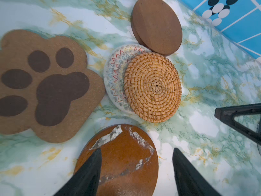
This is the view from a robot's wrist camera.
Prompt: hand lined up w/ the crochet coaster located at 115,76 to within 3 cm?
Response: no

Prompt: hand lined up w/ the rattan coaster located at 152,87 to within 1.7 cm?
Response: no

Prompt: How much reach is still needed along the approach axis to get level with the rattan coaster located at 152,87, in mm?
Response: 96 mm

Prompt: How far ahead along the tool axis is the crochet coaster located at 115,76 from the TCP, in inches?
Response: 4 in

